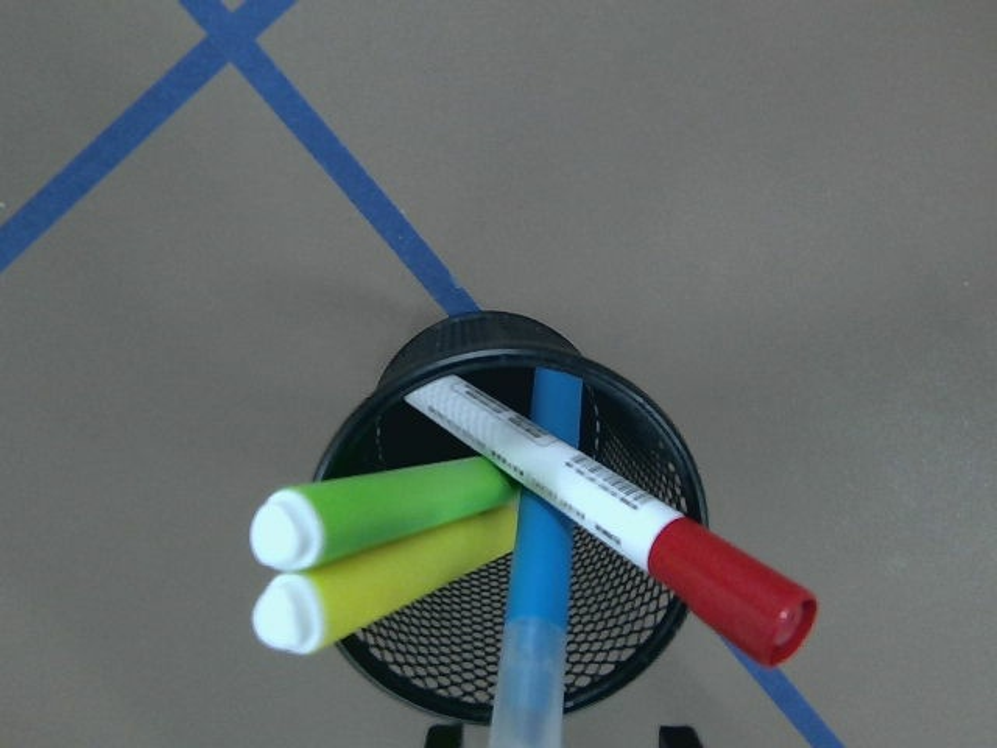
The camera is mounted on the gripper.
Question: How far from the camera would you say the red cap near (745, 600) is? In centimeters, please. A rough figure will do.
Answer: Roughly 13cm from the viewpoint.

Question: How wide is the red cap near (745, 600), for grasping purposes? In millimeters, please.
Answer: Close to 15mm.

